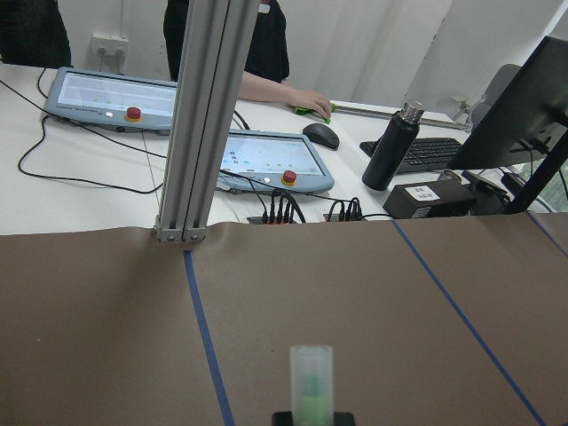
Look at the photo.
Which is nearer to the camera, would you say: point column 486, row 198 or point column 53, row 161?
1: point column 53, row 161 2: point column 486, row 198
1
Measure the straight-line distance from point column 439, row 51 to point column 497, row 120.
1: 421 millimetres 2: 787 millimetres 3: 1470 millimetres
3
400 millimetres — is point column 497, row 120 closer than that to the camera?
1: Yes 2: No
2
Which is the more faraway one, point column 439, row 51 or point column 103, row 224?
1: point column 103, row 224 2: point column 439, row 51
2
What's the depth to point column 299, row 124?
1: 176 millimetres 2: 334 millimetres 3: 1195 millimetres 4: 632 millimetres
3
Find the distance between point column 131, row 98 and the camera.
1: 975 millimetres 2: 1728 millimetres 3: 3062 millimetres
1
